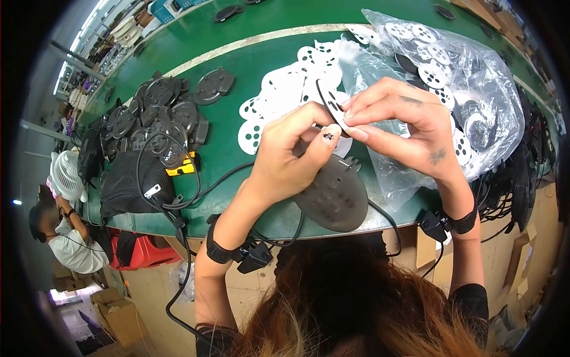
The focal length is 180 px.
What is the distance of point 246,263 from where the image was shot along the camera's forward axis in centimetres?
25.9

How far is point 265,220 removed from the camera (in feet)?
0.914

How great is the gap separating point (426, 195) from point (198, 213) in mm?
395

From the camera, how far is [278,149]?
0.480 feet

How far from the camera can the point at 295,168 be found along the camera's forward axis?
14.7cm

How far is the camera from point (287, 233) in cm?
26.6

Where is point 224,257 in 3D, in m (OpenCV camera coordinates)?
(-0.095, 0.107, 0.224)

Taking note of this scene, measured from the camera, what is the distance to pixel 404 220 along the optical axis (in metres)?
0.245

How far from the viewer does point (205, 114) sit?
12.29 inches

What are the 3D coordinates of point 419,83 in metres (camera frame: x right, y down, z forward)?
(0.240, -0.184, 0.249)

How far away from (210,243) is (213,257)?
0.077 feet

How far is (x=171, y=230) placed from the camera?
30.0 centimetres

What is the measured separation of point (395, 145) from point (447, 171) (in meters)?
0.070

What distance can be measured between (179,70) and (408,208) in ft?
1.953

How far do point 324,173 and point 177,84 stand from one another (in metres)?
0.390

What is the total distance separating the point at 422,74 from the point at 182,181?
1.686 feet

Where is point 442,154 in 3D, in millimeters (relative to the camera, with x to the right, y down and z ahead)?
(124, -21, 113)

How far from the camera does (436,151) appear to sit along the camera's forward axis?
11.2cm
